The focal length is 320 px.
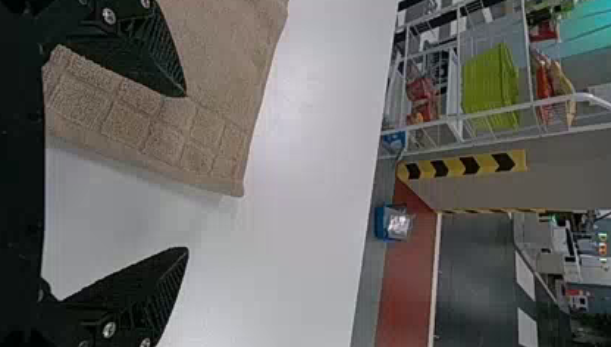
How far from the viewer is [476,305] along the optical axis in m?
3.433

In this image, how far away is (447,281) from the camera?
113.08 inches

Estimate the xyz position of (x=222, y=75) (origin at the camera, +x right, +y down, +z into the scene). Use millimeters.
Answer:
(-74, -88, 286)

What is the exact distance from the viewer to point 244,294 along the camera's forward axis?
0.917 feet

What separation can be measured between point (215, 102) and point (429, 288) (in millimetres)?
2715

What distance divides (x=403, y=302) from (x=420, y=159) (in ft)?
3.260

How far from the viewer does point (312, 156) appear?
368 millimetres

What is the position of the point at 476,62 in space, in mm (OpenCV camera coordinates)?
(803, -521, 1467)

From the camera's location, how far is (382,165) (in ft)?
7.077

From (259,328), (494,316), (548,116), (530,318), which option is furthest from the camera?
(530,318)

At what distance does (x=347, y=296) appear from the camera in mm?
389

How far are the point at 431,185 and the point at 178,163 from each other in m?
2.301

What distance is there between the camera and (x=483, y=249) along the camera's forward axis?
3885mm

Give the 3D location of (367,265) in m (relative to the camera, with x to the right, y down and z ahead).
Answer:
(0.374, 0.550, 1.904)

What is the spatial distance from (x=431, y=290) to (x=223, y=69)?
2.737 metres

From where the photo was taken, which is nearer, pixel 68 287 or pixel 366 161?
pixel 68 287

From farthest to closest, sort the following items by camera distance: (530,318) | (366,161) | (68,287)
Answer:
(530,318), (366,161), (68,287)

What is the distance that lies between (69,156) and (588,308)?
12.530 meters

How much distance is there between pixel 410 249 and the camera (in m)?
2.372

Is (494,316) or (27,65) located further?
(494,316)

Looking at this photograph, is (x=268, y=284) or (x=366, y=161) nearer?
(x=268, y=284)

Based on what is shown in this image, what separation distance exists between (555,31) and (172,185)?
1844 millimetres

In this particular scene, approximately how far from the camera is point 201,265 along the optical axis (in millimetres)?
253
